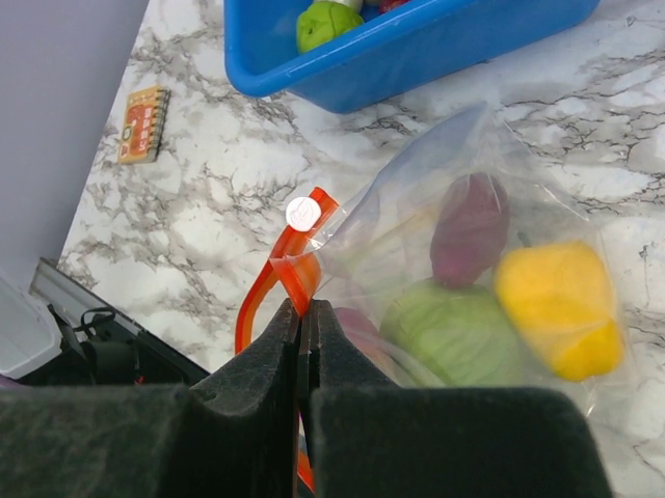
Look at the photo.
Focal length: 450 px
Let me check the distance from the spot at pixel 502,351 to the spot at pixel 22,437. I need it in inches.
roughly 11.5 inches
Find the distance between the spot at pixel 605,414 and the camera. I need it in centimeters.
Roughly 30.6 centimeters from the viewpoint.
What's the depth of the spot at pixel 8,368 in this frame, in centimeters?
Approximately 40.5 centimeters.
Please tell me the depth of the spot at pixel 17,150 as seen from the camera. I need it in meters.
It's roughly 0.635 meters from the lens.
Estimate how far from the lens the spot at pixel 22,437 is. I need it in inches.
Approximately 1.2 inches.
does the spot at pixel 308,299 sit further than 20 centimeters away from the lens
No.
